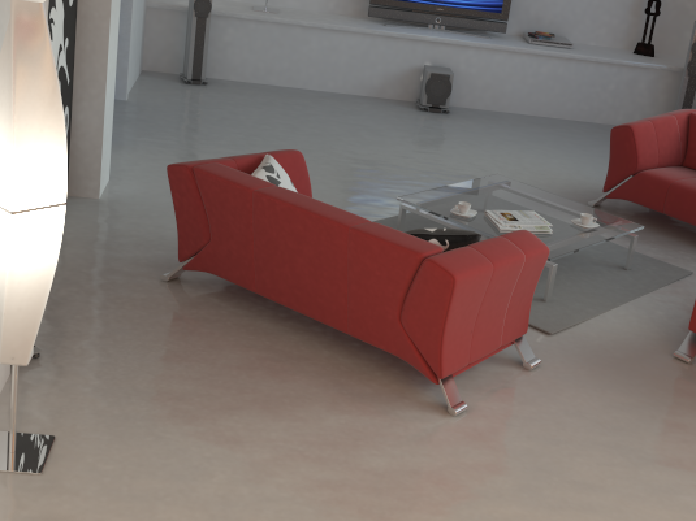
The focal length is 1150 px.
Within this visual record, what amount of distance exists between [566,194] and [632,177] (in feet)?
2.17

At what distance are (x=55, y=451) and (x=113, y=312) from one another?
4.37 ft

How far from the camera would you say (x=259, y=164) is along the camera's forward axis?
6.23 metres

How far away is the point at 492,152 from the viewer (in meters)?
9.62

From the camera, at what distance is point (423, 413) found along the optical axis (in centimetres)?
526

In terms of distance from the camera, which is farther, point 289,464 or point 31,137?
point 289,464

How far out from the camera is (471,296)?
5.21m

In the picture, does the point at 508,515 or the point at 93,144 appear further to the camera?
the point at 93,144

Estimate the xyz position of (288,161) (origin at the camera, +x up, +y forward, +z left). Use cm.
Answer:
(55, 641, 33)

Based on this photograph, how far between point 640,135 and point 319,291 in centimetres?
361

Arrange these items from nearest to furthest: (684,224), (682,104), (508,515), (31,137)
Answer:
(31,137) < (508,515) < (684,224) < (682,104)

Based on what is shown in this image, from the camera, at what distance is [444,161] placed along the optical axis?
9176 millimetres

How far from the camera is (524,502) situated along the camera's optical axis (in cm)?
469

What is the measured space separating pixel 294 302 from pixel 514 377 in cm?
115

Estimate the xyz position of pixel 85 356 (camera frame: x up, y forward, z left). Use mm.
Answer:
(-442, 5367, 1211)

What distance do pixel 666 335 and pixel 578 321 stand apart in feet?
1.65

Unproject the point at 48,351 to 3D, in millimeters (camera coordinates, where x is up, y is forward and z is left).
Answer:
(-418, 5369, 1379)

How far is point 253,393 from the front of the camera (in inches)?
207

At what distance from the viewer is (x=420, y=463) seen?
4863 millimetres

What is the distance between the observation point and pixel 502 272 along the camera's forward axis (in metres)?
5.35

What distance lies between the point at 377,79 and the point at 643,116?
2.62 m

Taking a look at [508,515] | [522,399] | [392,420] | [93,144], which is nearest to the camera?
[508,515]
